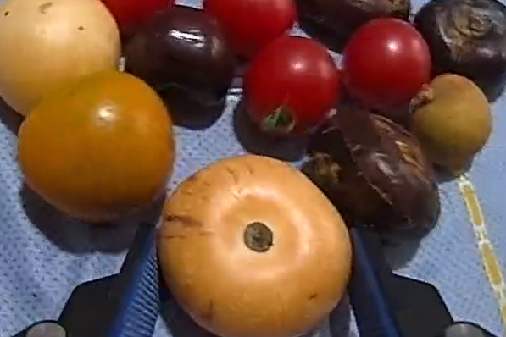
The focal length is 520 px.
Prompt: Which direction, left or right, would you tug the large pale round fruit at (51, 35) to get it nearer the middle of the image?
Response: Right

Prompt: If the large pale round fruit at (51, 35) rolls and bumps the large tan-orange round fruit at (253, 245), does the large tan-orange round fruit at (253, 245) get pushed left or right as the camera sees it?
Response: Right

